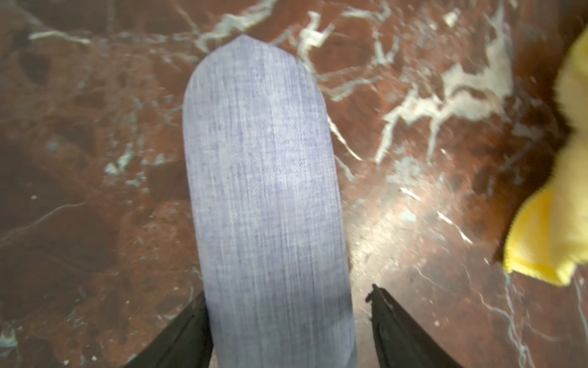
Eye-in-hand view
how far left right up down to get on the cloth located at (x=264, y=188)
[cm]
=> Jog 1.0 centimetres to the left and 5.4 centimetres up.
